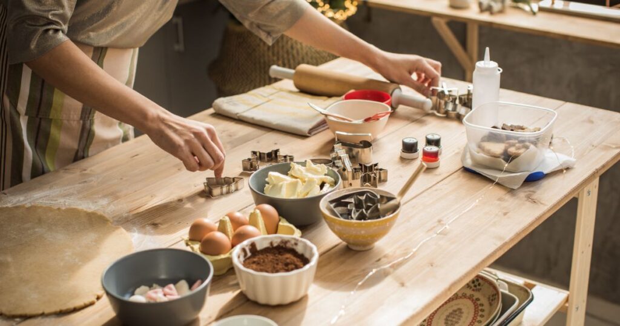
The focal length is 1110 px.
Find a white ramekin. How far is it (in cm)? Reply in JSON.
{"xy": [277, 280], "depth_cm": 169.0}
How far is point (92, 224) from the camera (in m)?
1.96
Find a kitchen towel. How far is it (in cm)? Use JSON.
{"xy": [277, 109], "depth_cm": 246.2}
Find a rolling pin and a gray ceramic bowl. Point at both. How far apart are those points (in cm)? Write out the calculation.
Rolling pin: pixel (344, 84), depth: about 249.9 cm
Gray ceramic bowl: pixel (161, 276), depth: about 174.7 cm
Difference across the image: about 47.1 cm
Depth difference = 249.9 - 174.7 = 75.2 cm
Total distance = sqrt(difference across the image^2 + depth difference^2) = sqrt(47.1^2 + 75.2^2) = 88.7 cm
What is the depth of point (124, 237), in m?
1.91
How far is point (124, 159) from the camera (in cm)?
224.8
